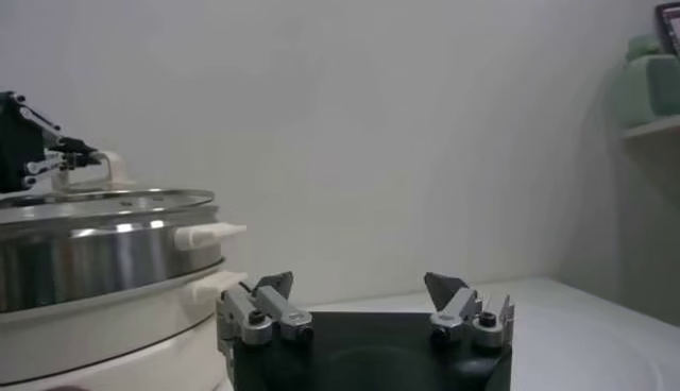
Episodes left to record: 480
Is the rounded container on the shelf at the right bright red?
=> No, the container on the shelf is pale green.
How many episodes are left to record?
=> 480 episodes
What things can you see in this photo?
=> There is a white and silver pot with a glass lid, a pale green bottle-like object on a shelf, part of a frame, and robot grippers.
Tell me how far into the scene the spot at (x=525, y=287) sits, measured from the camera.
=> Close to 661 millimetres.
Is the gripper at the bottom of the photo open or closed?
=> It is open.
